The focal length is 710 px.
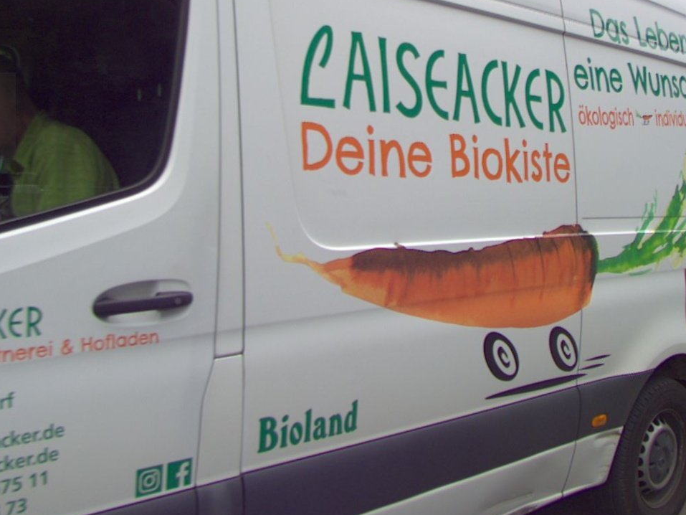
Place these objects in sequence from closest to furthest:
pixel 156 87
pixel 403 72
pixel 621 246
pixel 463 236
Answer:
1. pixel 156 87
2. pixel 403 72
3. pixel 463 236
4. pixel 621 246

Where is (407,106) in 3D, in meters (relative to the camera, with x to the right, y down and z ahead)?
(0.20, -0.46, 2.24)

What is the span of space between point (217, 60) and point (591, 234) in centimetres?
176

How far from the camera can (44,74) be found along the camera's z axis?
6.22 feet

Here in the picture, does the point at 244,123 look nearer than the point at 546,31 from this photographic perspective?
Yes

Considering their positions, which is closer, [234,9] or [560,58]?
[234,9]

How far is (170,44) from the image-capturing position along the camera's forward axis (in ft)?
5.68

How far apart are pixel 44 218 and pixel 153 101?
1.41 ft

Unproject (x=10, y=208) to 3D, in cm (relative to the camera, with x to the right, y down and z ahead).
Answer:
(-81, -12, 171)

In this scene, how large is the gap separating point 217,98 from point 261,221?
0.35 meters

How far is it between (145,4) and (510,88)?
1.39 meters

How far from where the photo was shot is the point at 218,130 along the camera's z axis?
1.68 metres

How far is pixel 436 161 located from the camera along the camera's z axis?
224 cm

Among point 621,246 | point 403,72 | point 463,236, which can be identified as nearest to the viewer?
point 403,72

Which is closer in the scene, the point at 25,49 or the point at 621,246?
the point at 25,49

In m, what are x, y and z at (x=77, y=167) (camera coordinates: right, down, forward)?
(-0.71, -0.23, 1.88)

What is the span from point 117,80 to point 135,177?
330 mm

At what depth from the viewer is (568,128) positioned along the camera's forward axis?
279 centimetres

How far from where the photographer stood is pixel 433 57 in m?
2.21

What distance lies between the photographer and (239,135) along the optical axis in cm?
189

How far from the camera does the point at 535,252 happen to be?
2.61 meters

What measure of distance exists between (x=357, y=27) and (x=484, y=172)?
0.73 m

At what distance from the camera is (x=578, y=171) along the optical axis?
9.28 ft
